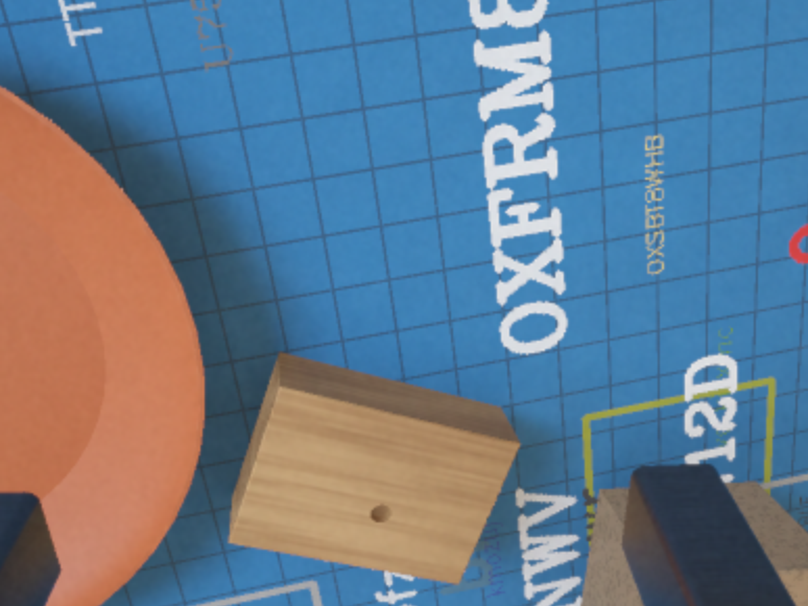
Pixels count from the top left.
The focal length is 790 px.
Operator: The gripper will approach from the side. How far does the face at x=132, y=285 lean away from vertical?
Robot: 61 deg.
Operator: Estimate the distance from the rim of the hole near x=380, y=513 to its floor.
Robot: 0.3 centimeters.
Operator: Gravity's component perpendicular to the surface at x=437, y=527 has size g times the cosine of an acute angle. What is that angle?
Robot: 0 deg.
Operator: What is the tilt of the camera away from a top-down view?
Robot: 23 deg.
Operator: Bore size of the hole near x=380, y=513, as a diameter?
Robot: 0.6 centimeters.
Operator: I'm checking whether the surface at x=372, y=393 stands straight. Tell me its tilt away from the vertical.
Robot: 0 deg.
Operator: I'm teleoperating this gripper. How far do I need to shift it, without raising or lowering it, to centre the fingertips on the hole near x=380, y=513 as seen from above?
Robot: 6.6 centimeters.
